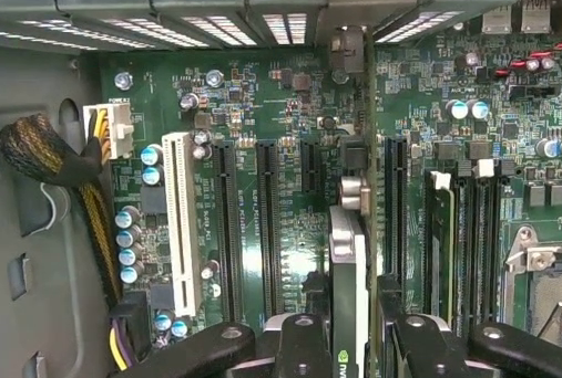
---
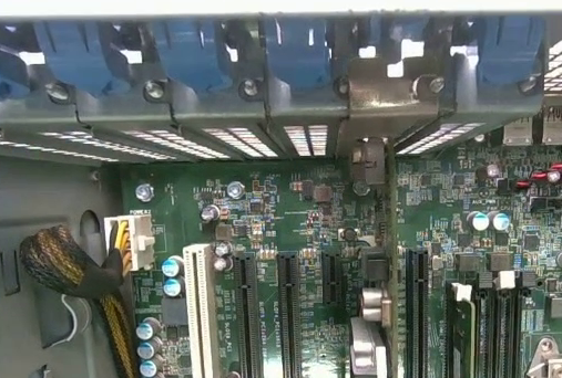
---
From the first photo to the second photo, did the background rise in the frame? no
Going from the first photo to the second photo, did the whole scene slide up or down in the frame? down
